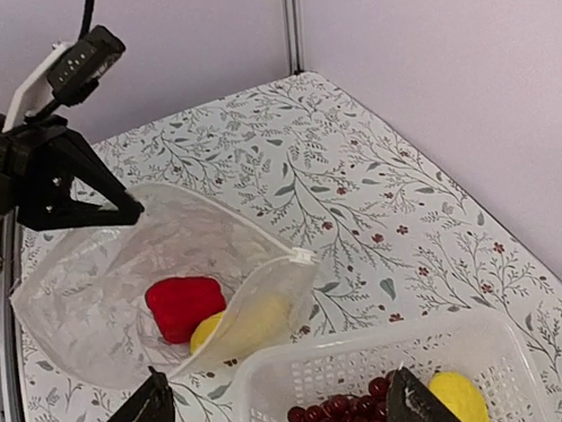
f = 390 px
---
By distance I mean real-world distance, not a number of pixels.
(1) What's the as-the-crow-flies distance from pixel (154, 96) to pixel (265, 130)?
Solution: 290mm
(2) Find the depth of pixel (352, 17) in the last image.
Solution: 663mm
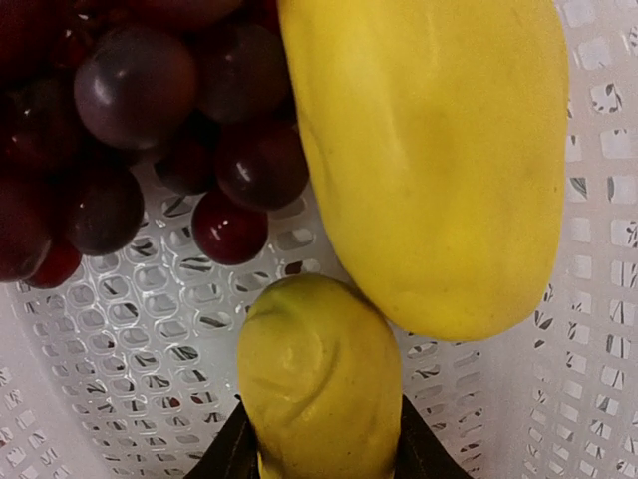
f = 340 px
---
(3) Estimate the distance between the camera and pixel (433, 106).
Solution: 43mm
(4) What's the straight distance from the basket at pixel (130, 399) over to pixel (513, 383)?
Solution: 156mm
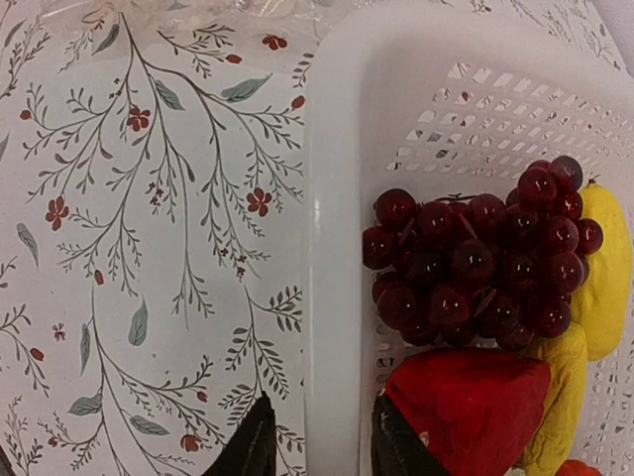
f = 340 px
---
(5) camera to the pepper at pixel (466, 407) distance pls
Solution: 116mm
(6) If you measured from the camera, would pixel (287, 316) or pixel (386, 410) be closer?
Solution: pixel (386, 410)
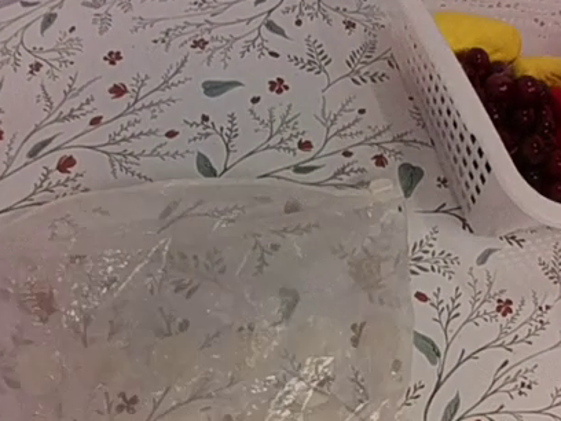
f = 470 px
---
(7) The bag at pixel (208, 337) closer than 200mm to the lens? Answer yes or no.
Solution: no
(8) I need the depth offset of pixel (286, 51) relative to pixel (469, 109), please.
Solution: 151mm
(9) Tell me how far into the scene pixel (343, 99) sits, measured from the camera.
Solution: 361mm
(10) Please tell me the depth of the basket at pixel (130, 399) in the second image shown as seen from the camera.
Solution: 110mm
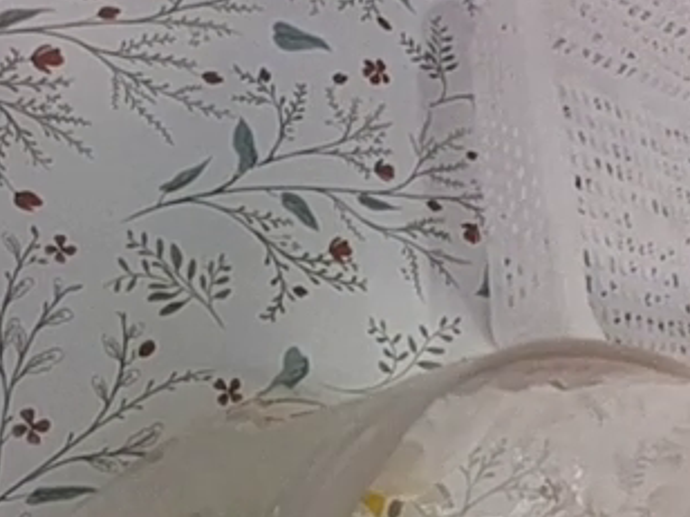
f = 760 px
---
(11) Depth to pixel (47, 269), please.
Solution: 297mm
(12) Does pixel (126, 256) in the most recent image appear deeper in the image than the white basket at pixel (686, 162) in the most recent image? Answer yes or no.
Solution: no
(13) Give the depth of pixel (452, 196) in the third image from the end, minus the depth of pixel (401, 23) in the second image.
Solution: 141mm
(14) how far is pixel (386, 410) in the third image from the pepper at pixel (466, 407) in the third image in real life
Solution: 60mm
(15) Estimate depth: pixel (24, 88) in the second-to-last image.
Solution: 342mm
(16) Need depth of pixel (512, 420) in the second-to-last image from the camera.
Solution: 253mm
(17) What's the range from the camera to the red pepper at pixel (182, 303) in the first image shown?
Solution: 404mm
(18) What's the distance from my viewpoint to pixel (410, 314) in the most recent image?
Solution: 362mm
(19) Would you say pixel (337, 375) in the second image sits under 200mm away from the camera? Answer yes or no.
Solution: yes
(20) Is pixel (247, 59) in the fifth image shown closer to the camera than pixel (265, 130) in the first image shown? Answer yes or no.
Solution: yes
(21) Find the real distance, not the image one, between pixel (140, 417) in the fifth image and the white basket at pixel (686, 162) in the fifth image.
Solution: 404mm
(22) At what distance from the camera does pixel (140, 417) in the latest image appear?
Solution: 293mm
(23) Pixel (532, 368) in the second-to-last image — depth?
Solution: 270mm
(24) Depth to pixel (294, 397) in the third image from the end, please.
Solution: 171mm
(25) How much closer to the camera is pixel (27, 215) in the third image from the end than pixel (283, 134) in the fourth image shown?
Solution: 187mm
